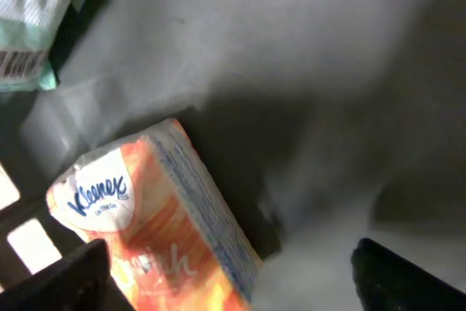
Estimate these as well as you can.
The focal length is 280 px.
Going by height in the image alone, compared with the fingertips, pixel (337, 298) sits lower.
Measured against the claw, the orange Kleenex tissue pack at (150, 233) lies left.
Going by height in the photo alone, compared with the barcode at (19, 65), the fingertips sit lower.
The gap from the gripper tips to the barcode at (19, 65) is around 91 mm.
